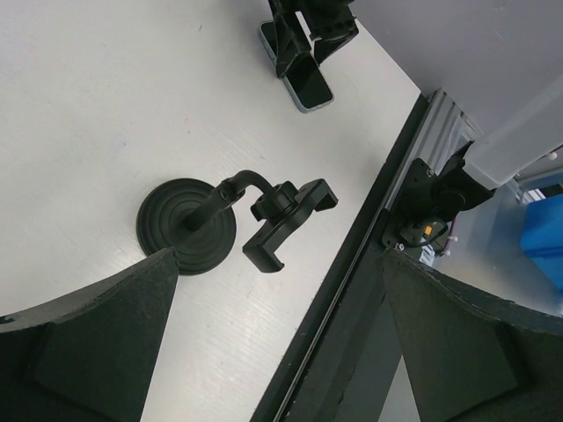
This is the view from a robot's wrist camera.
Q: Left/right offset of the empty clamp cradle at (287, 220) with respect to the end effector?
A: 0.4 cm right
Q: Distance the end effector must still advance to draw level with the empty clamp cradle at (287, 220)?
A: ~5.9 cm
